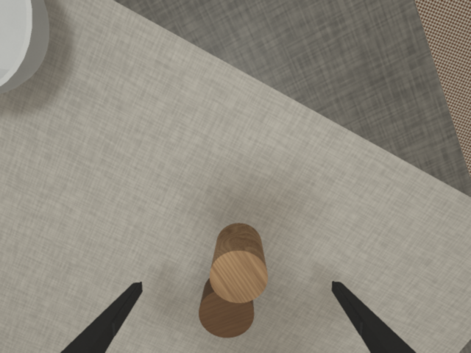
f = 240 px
Q1. pointing at the cylinder at [238, 264]: required horizontal and vertical move
A1. right 0.1 cm and up 0.4 cm

Q2. What offset, measured in the gripper's frame, separates the fingertips from the point at [231, 148]?
A2. left 0.4 cm, up 7.5 cm and forward 5.8 cm

Q3. Is the cylinder at [224, 314] within a radius of 16 cm around the gripper fingertips? Write 1 for yes and 0 for no.
A3. 1

Q4. Which vertical adjustment, up or down in the camera picture, aims the jaws straight at the point at [415, 43]?
A4. up

Q5. how far till the fingertips are even with the cylinder at [238, 264]
A5. 1.7 cm

Q6. Is the point at [100, 15] at a distance of less than 16 cm from the tips of the gripper fingers? Write 1 for yes and 0 for no.
A6. 0

Q7. In gripper-forward terms, how far away is the point at [415, 43] from the tips?
A7. 5.3 cm

Q8. how far left-right is the point at [415, 43] relative to the hand
A8. right 12.3 cm

